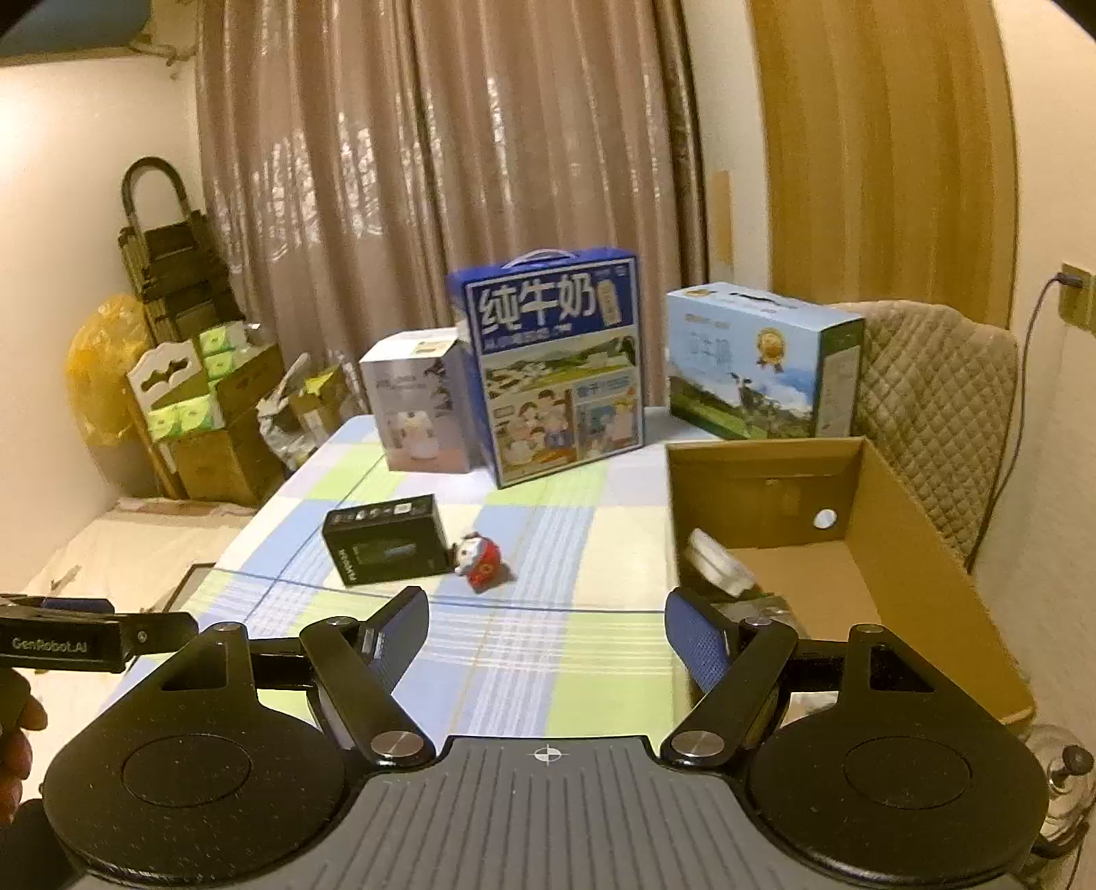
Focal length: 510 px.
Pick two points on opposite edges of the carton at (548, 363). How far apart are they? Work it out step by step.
True size ~ 23.1 cm
Endpoints: (467, 379), (641, 345)
Apparent size = sqrt((641 - 467)**2 + (379 - 345)**2) = 177 px
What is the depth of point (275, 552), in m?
0.61
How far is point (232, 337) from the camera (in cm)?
138.5
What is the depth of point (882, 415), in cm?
70.0
